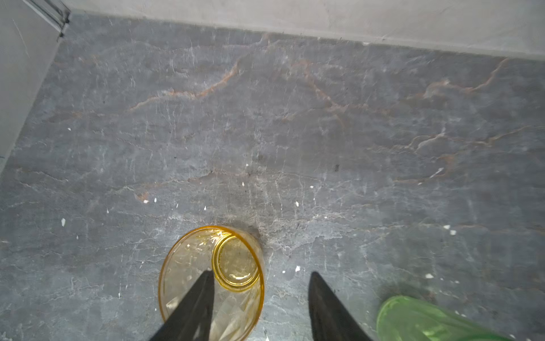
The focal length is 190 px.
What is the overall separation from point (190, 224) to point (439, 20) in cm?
39.5

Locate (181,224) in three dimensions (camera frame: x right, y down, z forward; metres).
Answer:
(-0.103, 0.066, 0.250)

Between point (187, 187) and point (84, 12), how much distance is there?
1.333 feet

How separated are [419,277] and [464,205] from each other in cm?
9.0

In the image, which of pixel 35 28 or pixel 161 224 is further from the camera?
pixel 35 28

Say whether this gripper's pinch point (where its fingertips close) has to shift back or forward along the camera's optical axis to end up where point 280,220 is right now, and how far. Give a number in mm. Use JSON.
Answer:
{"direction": "forward", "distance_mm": 139}

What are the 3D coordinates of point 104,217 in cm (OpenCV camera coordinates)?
(-21.8, 6.1, 26.7)

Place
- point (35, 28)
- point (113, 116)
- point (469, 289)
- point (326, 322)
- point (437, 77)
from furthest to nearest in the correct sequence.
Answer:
point (35, 28), point (113, 116), point (437, 77), point (469, 289), point (326, 322)

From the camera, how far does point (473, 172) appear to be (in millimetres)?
216

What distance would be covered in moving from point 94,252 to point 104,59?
0.292 m

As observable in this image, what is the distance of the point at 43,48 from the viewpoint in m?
0.386

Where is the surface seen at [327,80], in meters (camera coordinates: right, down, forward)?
(0.092, -0.116, 0.261)

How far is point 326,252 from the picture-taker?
0.220 metres

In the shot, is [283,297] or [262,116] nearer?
[283,297]

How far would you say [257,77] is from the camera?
27.6cm

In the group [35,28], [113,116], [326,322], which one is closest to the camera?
[326,322]

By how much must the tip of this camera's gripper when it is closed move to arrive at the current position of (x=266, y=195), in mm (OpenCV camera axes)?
(9, -21, 148)

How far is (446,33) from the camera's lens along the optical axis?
0.244 m

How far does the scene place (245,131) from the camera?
0.263 metres

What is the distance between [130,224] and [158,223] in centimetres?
4.1

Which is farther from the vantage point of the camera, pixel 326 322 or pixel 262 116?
pixel 262 116

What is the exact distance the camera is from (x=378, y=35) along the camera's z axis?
0.264 metres

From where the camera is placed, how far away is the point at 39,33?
37.6 centimetres

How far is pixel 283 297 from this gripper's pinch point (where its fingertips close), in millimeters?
152

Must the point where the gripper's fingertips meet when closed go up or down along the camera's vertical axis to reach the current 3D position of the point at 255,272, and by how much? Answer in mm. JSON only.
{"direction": "down", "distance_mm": 62}

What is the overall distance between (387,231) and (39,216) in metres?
0.476

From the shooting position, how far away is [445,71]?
24.2cm
